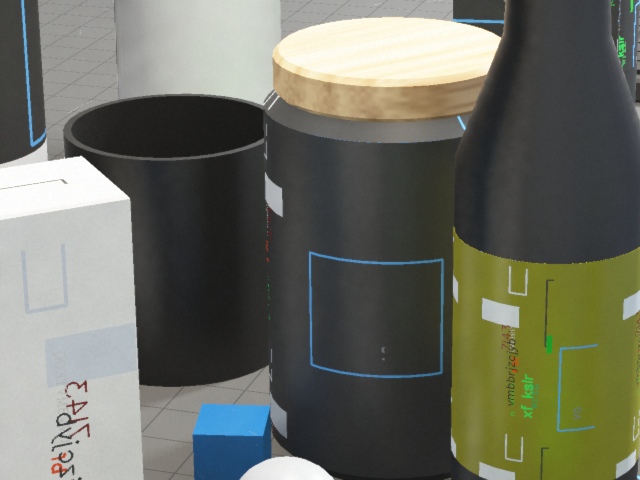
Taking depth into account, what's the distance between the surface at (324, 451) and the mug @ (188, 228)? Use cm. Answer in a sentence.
The mug @ (188, 228) lies at a distance from the surface at (324, 451) of about 11.1cm.
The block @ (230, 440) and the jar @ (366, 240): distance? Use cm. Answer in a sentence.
The estimated distance from the jar @ (366, 240) to the block @ (230, 440) is 8.6cm.
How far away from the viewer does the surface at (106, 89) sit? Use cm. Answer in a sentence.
The z-distance from the camera to the surface at (106, 89) is 117.8cm.
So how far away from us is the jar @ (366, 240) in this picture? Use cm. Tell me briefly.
The camera is separated from the jar @ (366, 240) by 68.2cm.
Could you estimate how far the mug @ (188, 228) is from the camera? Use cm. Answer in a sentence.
In this image, the depth of the mug @ (188, 228) is roughly 77.6cm.
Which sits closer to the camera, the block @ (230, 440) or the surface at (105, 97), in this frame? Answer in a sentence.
Looking at the block @ (230, 440) and the surface at (105, 97), the camera sits closer to the block @ (230, 440).
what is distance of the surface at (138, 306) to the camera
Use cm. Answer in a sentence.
Along the camera's viewing axis, the surface at (138, 306) is 78.9cm out.
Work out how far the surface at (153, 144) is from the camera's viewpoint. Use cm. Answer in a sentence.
From the look of it, the surface at (153, 144) is 84.9cm from the camera.
